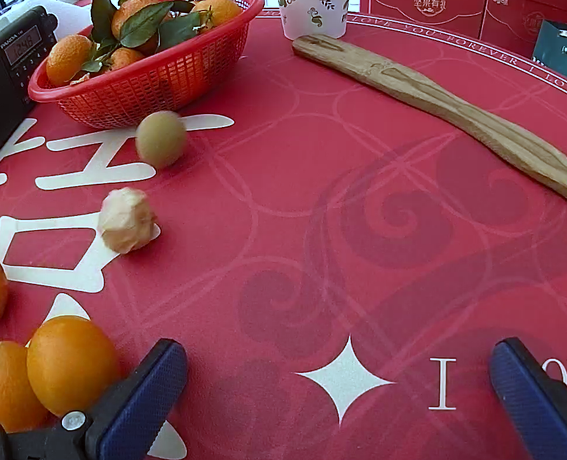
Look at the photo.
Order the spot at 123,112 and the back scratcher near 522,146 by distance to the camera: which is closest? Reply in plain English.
Of the back scratcher near 522,146 and the spot at 123,112, the one nearer the lens is the back scratcher near 522,146.

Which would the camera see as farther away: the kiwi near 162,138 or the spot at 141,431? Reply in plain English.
For the kiwi near 162,138 versus the spot at 141,431, the deeper object is the kiwi near 162,138.

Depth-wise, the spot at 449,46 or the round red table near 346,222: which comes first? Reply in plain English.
Looking at the spot at 449,46 and the round red table near 346,222, the camera sits closer to the round red table near 346,222.

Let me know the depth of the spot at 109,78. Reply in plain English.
The depth of the spot at 109,78 is 15.3 cm.

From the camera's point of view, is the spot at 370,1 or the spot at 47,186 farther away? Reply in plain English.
Of the spot at 47,186 and the spot at 370,1, the more remote from the camera is the spot at 370,1.

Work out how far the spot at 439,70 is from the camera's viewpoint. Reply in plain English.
The range from the camera to the spot at 439,70 is 21.6 cm.

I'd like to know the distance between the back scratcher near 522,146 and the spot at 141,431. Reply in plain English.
The actual distance between the back scratcher near 522,146 and the spot at 141,431 is close to 19.9 cm.

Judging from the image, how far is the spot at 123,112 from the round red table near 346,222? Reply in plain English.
The actual distance between the spot at 123,112 and the round red table near 346,222 is close to 14.2 cm.

